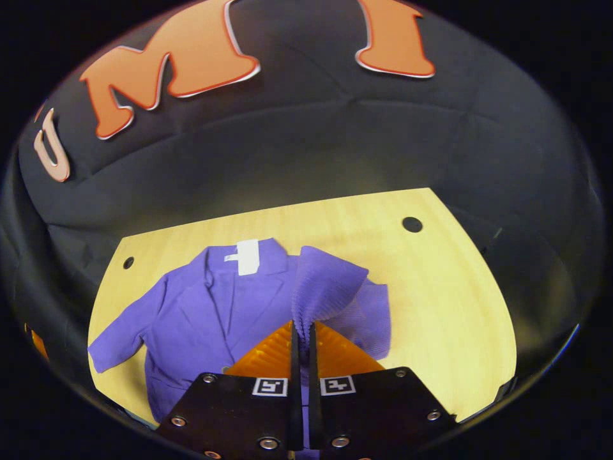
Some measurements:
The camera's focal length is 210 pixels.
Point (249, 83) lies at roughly 24.0cm from the camera.
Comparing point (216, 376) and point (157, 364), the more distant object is point (157, 364).
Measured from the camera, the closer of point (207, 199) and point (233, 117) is point (233, 117).
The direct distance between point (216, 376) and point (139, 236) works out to 73.8cm.
